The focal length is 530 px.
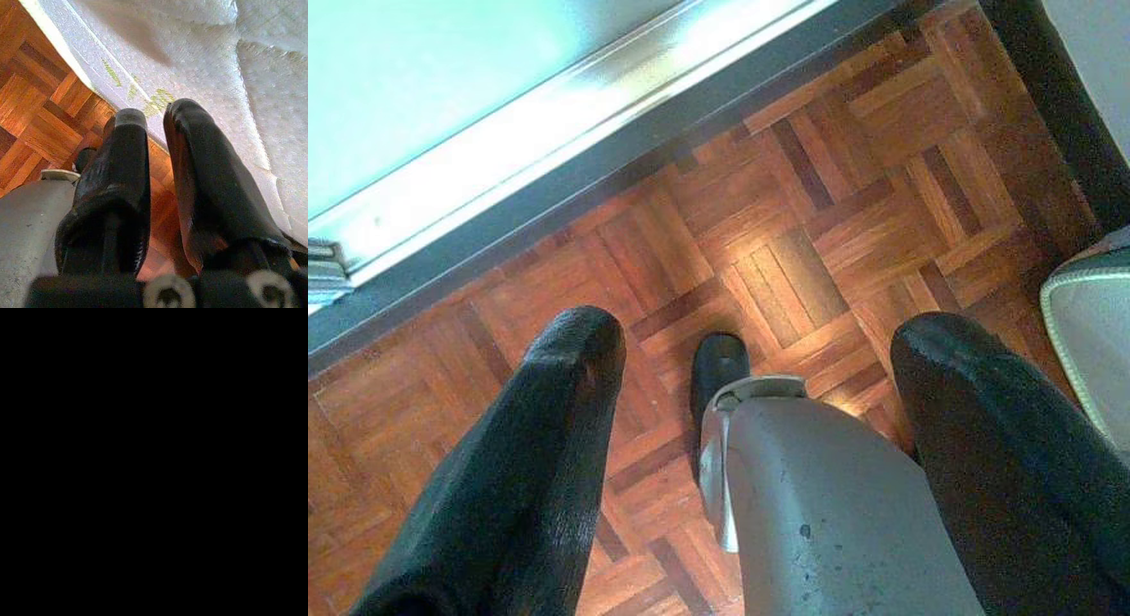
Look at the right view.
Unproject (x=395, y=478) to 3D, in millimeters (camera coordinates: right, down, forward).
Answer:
(-416, 218, 661)

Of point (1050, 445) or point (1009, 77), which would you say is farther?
point (1009, 77)

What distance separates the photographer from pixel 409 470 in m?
0.660

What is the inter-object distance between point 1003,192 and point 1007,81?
0.478 feet

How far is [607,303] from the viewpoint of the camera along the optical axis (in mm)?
660

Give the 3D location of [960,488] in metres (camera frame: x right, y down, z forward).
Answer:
(0.037, 0.028, 0.080)

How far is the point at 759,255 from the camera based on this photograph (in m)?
0.668

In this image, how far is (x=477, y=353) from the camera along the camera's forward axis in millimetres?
657

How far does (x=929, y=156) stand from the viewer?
678 millimetres

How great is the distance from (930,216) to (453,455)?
0.701 meters

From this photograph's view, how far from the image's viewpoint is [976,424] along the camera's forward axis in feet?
0.240

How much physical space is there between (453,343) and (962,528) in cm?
68.6

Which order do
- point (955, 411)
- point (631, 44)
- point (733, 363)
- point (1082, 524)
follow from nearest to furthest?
point (1082, 524) < point (955, 411) < point (631, 44) < point (733, 363)

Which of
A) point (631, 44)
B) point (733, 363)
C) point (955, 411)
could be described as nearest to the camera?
point (955, 411)

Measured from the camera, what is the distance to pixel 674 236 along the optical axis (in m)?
0.660

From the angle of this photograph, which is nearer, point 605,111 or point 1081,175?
point 605,111

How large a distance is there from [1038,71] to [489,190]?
0.657m

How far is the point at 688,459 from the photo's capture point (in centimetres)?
67.2

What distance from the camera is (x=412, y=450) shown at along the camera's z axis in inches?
25.94

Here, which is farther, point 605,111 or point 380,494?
point 380,494

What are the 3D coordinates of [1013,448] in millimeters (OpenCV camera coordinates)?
(36, 18, 65)

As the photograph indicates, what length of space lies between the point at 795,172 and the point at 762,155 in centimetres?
4.8

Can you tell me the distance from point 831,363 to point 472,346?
45.7cm
